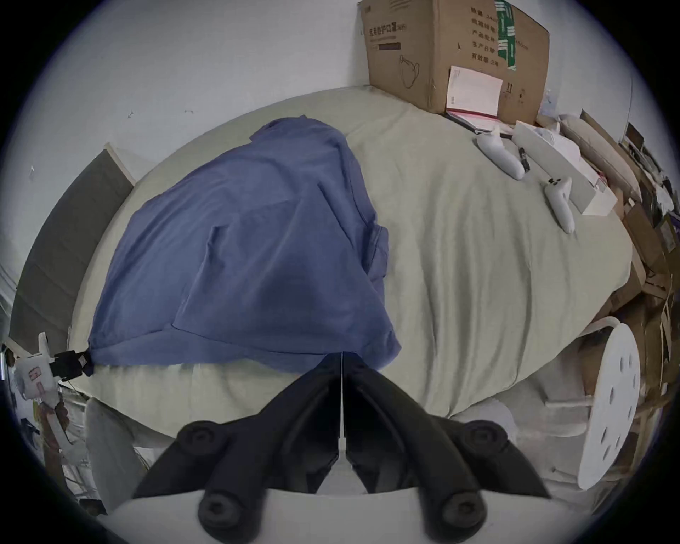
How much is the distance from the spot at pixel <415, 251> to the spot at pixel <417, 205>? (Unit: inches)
2.7
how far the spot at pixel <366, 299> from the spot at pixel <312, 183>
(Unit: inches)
6.9
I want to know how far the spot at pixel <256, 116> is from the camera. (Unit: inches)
24.0
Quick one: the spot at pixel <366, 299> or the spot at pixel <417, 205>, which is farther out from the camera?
spot at pixel <417, 205>
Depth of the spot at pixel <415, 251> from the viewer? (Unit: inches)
7.5
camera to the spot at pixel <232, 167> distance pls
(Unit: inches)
12.7
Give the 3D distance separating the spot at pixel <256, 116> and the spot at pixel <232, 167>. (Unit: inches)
20.8
